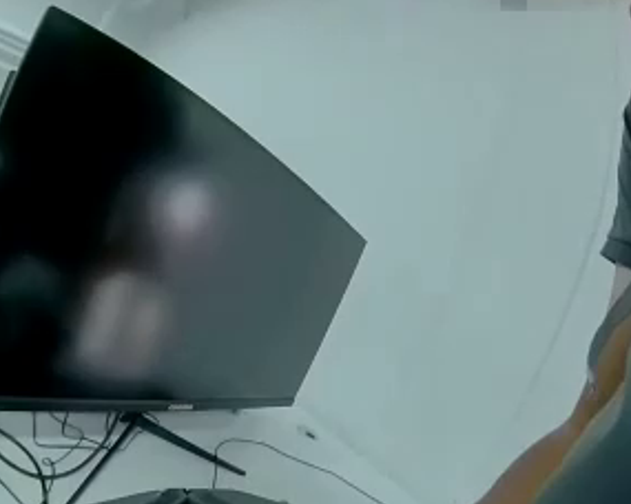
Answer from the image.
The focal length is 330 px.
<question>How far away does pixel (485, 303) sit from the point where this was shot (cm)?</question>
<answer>Maybe 93.0 cm.</answer>
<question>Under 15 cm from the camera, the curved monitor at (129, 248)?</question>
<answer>no</answer>
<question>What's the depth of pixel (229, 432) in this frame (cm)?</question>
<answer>Close to 60.2 cm.</answer>
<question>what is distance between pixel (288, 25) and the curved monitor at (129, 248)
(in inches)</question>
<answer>Straight line: 71.3 in.</answer>
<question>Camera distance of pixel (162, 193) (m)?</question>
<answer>Around 0.311 m.</answer>
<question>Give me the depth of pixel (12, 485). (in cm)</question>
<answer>The depth is 19.7 cm.</answer>
